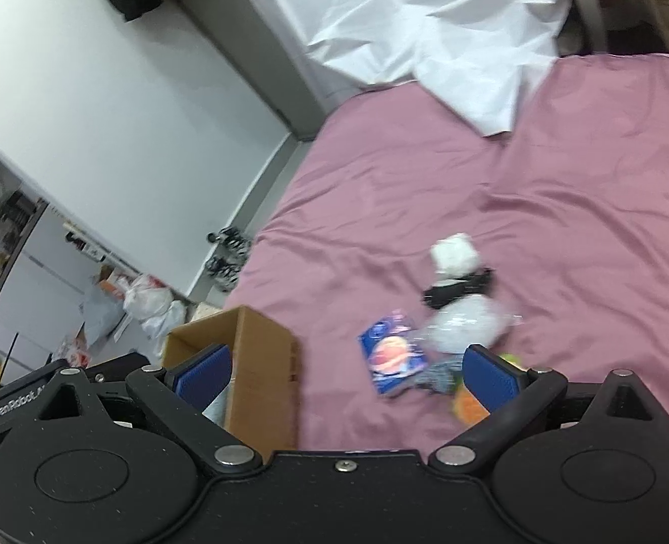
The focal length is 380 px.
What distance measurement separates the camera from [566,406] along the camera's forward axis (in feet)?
0.25

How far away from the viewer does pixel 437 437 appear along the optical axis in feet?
0.90

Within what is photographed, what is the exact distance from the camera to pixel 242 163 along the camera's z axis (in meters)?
1.53

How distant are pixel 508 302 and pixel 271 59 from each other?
138.3 cm

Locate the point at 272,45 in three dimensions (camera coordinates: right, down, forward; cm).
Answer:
(-24.0, -84.8, 122.6)

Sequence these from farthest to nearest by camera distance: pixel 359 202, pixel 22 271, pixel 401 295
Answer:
pixel 22 271
pixel 359 202
pixel 401 295

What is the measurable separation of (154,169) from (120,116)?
24.6cm

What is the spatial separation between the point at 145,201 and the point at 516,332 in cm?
133.1

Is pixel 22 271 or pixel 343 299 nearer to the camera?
pixel 343 299

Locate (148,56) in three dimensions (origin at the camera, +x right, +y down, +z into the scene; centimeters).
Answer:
(-71.9, -80.9, 114.0)

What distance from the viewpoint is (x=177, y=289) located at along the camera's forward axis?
140.0cm

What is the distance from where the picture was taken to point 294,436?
0.36 m

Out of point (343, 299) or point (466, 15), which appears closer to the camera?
point (343, 299)

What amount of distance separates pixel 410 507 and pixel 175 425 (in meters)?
0.05

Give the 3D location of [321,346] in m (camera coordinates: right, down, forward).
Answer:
(-0.015, 0.081, 0.405)

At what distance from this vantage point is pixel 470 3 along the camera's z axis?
1.578 ft

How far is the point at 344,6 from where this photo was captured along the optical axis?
0.61 meters

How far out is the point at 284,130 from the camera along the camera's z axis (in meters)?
1.66

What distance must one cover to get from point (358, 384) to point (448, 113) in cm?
37.5

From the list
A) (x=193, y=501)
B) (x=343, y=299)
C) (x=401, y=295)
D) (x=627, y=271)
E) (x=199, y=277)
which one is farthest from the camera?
(x=199, y=277)

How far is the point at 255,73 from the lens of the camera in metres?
1.42

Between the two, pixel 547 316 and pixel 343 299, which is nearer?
pixel 547 316

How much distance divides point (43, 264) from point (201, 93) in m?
1.52
